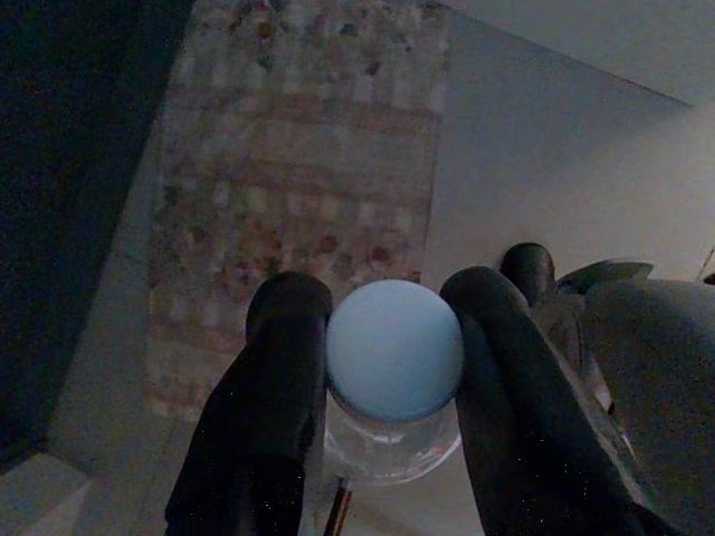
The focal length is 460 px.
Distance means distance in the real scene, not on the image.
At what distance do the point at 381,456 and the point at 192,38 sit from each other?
2.324ft

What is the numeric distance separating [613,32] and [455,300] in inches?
21.60

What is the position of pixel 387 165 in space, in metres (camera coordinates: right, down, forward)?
(0.035, -0.144, 0.632)

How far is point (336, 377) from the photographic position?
80mm

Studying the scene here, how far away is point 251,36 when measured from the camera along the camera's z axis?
0.64 meters

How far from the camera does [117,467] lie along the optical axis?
2.421 feet

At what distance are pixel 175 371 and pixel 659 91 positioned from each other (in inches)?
30.50

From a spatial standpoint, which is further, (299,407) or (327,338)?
(327,338)

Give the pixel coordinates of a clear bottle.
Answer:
(391, 448)

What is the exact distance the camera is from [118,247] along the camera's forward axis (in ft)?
2.29

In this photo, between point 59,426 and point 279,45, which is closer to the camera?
point 279,45

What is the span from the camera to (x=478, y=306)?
8.5 cm

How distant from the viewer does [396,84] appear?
620 millimetres

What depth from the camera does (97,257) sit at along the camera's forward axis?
697 mm

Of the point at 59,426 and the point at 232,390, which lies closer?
the point at 232,390

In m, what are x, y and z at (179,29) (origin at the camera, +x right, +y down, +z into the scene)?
(-0.258, -0.341, 0.647)

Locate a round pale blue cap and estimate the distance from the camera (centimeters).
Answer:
(393, 347), 8.2 centimeters

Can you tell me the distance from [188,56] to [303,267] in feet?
1.14

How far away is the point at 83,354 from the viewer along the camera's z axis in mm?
725
